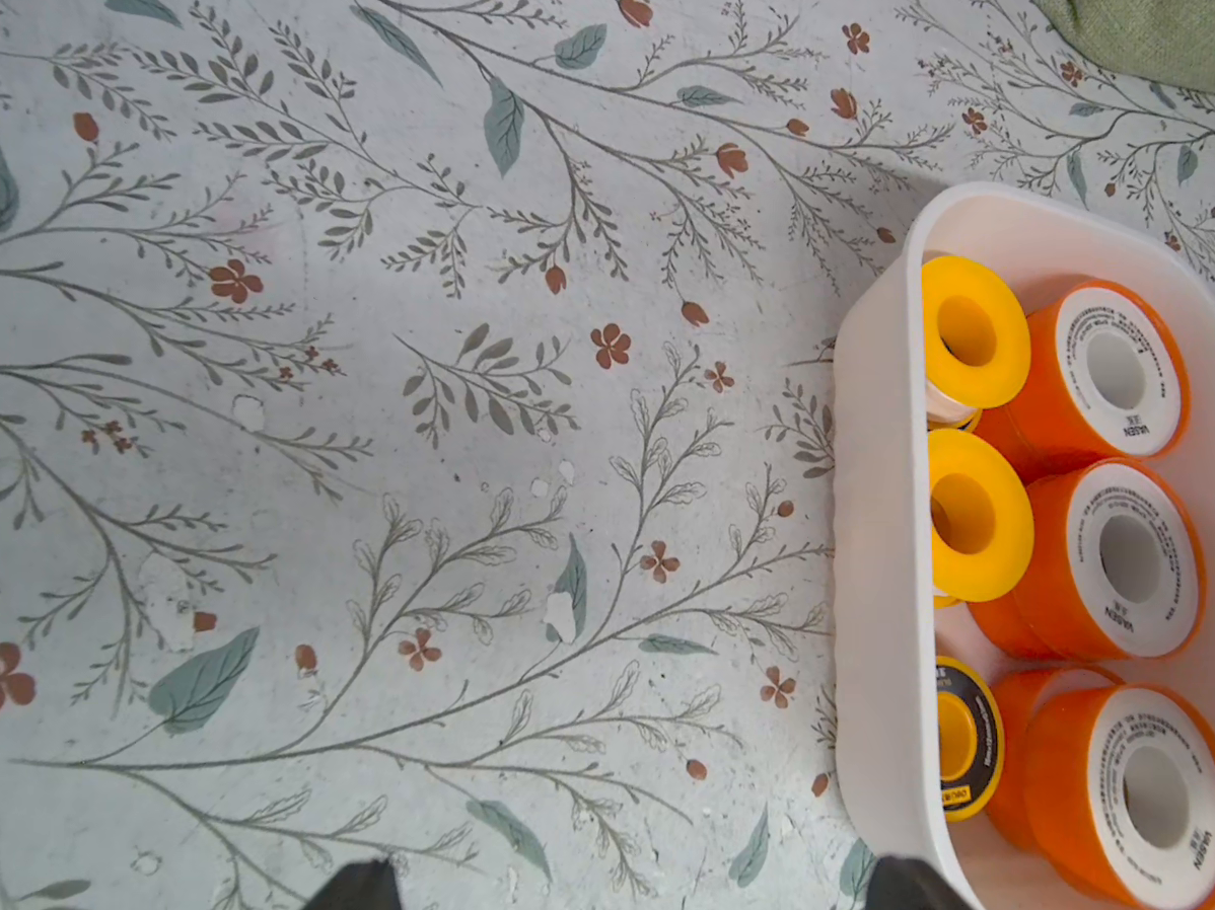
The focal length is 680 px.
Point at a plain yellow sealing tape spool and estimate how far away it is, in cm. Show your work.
Location: (979, 524)
Endpoints: (978, 438), (985, 600)
Apparent span = sqrt((985 - 978)^2 + (600 - 438)^2) = 162 px
Physical span: about 5.6 cm
Distance = focal length * physical span / apparent span = 680 * 5.6 / 162 = 23.5 cm
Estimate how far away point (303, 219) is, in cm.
23.3
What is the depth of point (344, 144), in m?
0.242
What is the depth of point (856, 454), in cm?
25.5
